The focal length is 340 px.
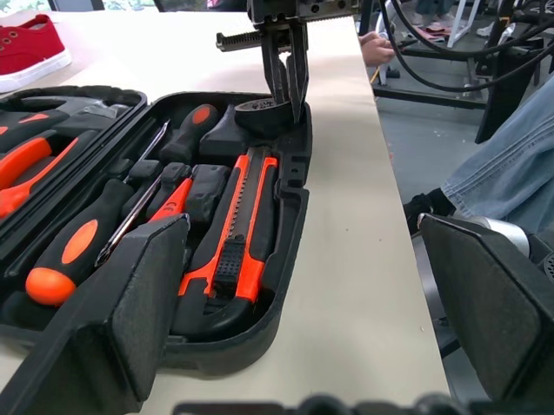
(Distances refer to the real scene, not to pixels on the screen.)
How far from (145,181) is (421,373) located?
0.620 feet

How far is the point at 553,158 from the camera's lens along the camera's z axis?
72.8 centimetres

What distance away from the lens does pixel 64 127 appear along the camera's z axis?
0.265 m

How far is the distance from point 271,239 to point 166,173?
0.090 m

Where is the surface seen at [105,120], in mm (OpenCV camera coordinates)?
(-141, -72, 281)

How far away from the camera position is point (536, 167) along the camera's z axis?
75.1 centimetres

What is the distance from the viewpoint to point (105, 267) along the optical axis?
6.8 centimetres

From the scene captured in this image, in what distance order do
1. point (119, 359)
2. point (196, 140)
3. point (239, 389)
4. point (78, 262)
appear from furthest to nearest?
point (196, 140)
point (78, 262)
point (239, 389)
point (119, 359)

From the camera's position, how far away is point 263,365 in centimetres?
14.7

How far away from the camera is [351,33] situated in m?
0.569

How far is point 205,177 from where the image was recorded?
0.222 metres

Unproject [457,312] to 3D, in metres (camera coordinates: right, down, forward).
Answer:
(0.043, 0.025, 0.081)

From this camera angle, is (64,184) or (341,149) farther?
(341,149)

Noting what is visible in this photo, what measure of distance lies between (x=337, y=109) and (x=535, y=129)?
634 mm

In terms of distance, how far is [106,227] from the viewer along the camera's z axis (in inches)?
7.45

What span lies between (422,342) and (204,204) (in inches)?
5.31

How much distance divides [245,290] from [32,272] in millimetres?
101

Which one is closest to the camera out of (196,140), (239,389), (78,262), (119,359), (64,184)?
(119,359)

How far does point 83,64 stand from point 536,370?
53.9 cm

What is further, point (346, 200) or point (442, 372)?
point (346, 200)

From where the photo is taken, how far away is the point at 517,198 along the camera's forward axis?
782 millimetres

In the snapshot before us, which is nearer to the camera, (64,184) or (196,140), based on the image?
(64,184)

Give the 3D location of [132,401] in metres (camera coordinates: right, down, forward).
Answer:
(-0.029, 0.039, 0.068)
